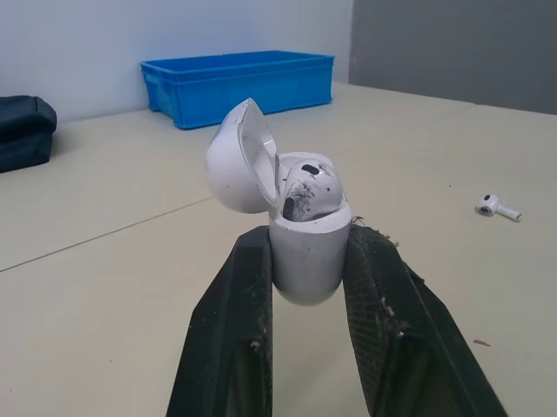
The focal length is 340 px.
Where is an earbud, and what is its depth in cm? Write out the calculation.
Location: (314, 195)
Edges: (312, 159), (312, 219)
Span in the image = 219 - 159 = 60 px
Actual span ≈ 1.5 cm
Depth = focal length × actual span / span in the image = 340 × 1.5 / 60 = 8.5 cm
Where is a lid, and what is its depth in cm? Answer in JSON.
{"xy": [242, 160], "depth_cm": 6.8}
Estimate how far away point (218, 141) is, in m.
0.072
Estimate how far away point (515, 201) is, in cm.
28.2
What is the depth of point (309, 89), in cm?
57.9
